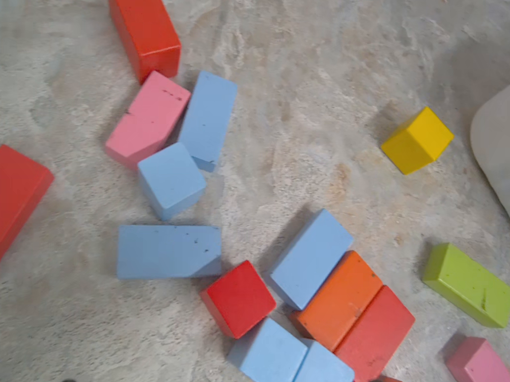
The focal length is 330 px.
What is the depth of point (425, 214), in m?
0.25
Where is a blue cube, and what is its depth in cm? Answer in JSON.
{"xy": [268, 353], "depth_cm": 17.2}
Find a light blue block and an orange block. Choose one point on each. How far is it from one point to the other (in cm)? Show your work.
Light blue block: at (156, 250), depth ≈ 18.6 cm
Orange block: at (324, 322), depth ≈ 19.7 cm
Difference across the image ≈ 10.6 cm
Depth difference = 19.7 − 18.6 = 1.1 cm
Distance = √(difference across the image² + depth difference²) = √(10.6² + 1.1²) = 10.7 cm
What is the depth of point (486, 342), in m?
0.22
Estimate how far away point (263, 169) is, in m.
0.23
